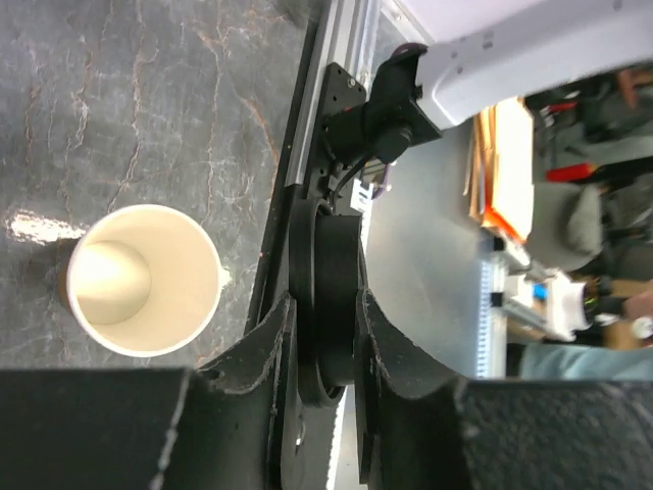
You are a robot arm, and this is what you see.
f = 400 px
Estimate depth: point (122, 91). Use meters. Estimated at 0.319 m.
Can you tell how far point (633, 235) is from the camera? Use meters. I'd say 3.537 m.
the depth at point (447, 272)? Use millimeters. 664 mm from the camera.
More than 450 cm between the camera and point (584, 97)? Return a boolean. false
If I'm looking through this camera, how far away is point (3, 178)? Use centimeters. It's 26.0 cm away.
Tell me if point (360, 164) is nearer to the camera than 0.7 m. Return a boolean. true
